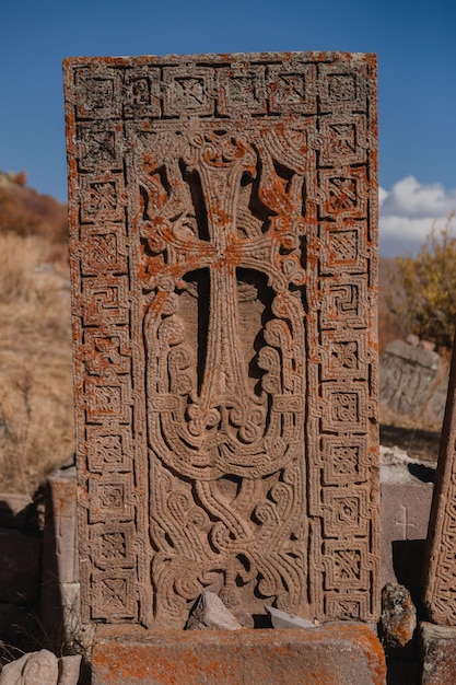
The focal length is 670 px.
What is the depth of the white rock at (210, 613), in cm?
263.5
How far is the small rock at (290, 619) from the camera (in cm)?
260.9
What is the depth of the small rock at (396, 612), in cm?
284.8
